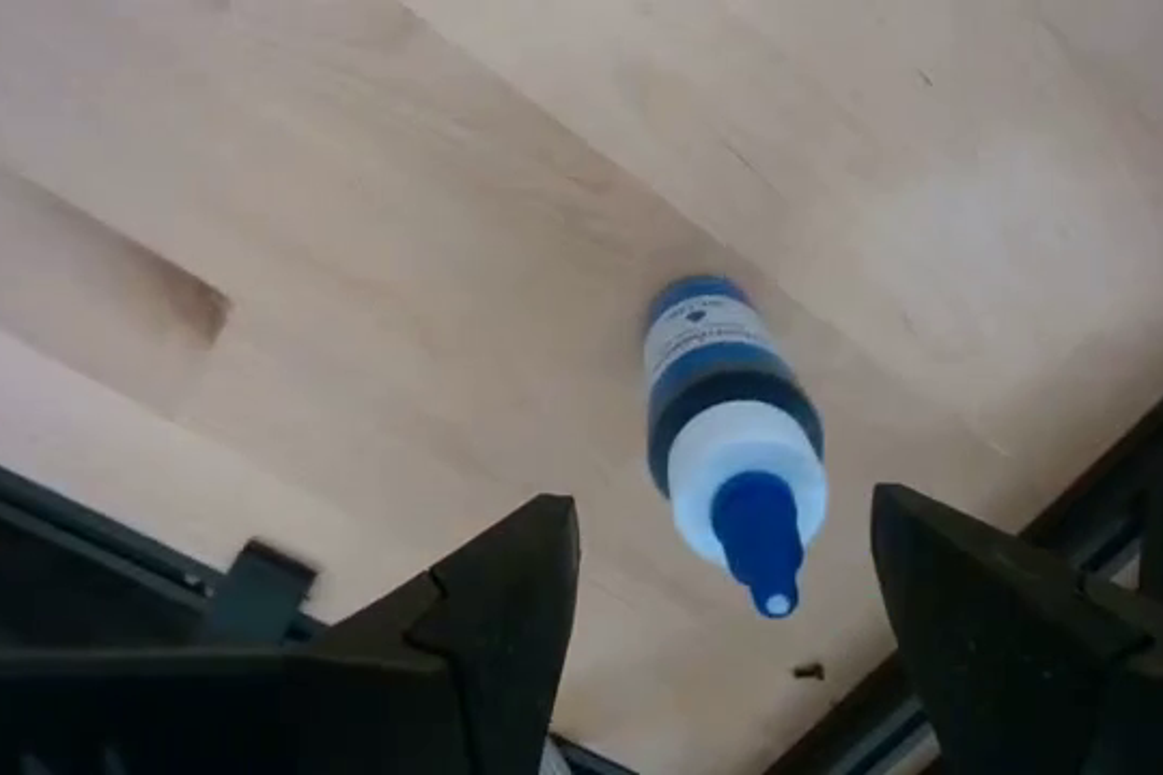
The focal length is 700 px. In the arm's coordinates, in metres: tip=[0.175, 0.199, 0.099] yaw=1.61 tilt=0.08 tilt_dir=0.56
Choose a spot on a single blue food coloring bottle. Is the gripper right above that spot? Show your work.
Single blue food coloring bottle: at (726, 431)
Going straight down, the gripper lands at: (722, 481)
Error right in the image: about 0.002 m
Error up in the image: about 0.003 m
Image right, in the arm's axes = (cos(yaw), sin(yaw)) = (cos(1.61), sin(1.61)) = (-0.039, 0.999)
Image up, in the arm's axes = (-sin(yaw), cos(yaw)) = (-0.999, -0.039)
Move = error right * image right + error up * image up = 0.002 * (-0.039, 0.999) + 0.003 * (-0.999, -0.039) = (-0.003, 0.002) m
Target = tip + move = (0.175, 0.199) + (-0.003, 0.002) = (0.172, 0.201) m
Distance to move = sqrt((-0.003)^2 + 0.002^2) = 0.004 m
Lined up (within 0.02 m)? 0.004 < 0.02, so yes
